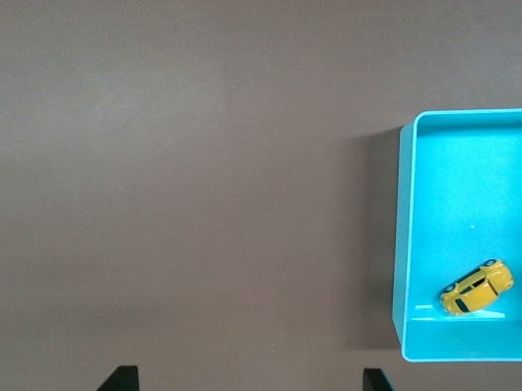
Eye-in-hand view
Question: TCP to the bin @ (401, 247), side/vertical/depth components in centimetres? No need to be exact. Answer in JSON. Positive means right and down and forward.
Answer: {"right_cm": 18, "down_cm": 0, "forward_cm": 36}

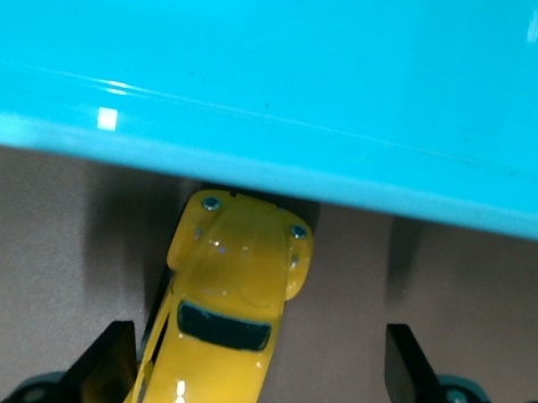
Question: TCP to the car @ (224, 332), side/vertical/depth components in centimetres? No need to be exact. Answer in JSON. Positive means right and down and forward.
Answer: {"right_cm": -1, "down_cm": -1, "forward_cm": -2}

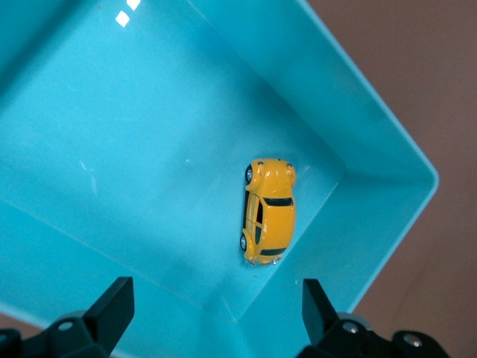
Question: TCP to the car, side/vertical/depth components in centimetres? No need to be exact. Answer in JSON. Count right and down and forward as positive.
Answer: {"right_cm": 4, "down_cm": -2, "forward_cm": 10}

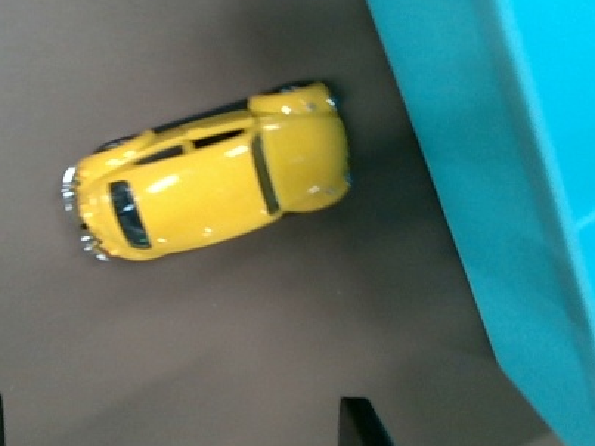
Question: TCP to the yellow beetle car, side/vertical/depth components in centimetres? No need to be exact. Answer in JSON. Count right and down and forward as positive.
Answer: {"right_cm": 1, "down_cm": -6, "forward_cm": 4}

